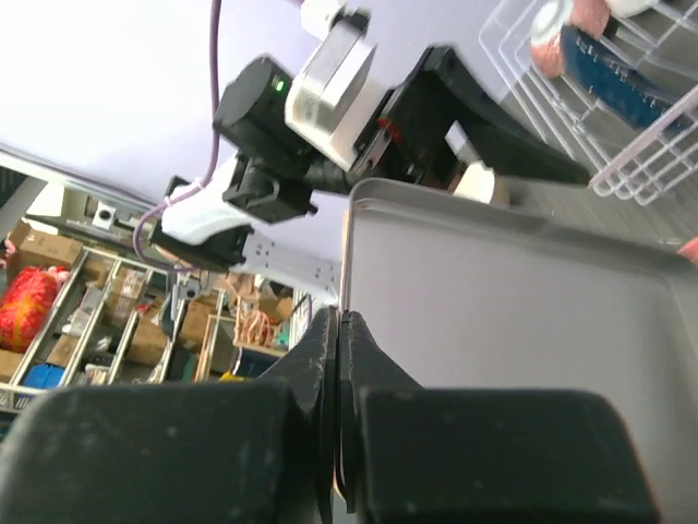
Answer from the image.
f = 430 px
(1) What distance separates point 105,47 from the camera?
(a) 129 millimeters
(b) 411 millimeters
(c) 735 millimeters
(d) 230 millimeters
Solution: (c)
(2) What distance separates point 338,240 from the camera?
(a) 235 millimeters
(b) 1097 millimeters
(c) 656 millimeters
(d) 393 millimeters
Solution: (b)
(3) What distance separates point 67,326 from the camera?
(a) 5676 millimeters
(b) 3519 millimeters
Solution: (b)
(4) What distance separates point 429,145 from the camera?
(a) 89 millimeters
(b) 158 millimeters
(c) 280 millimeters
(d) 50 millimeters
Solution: (c)
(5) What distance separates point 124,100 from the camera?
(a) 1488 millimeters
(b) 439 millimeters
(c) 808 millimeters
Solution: (c)
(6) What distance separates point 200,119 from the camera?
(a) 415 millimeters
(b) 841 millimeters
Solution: (b)
